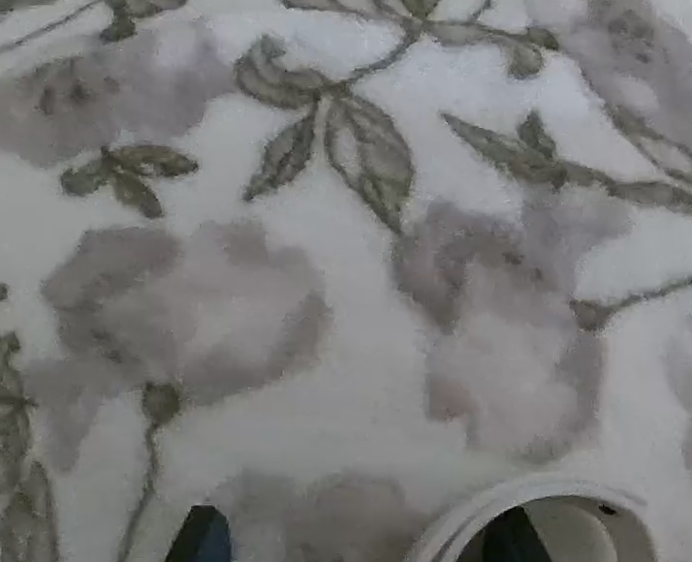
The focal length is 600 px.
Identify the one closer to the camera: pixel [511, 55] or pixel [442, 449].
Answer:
pixel [442, 449]
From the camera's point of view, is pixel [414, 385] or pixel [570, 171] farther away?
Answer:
pixel [570, 171]
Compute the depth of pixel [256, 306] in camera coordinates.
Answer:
136 millimeters
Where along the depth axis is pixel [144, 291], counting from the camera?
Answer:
136 millimeters
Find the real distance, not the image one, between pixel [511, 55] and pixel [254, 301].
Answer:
106 millimeters
